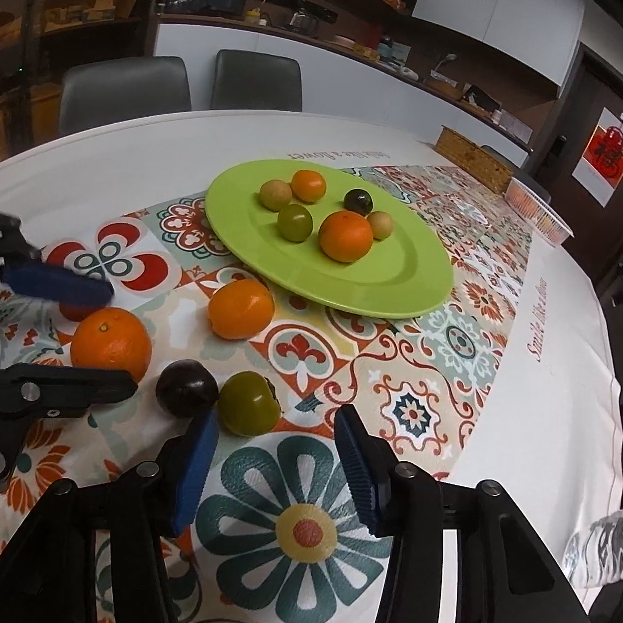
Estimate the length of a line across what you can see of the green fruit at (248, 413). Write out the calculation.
Actual size: about 2.8 cm
Edges: (238, 373), (254, 436)
Size in the image = sqrt((254 - 238)^2 + (436 - 373)^2) = 65 px
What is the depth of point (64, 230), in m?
0.19
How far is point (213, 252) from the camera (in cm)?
20.7
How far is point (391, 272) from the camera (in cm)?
23.1
